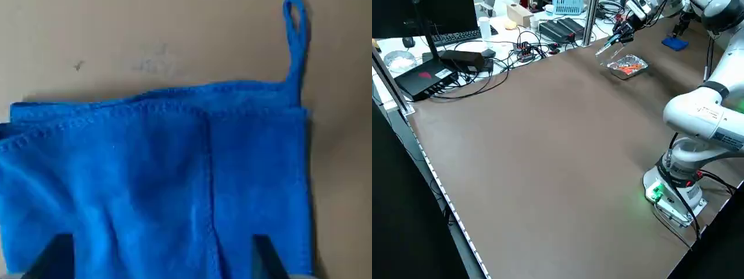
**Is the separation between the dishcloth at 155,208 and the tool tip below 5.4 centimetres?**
Yep

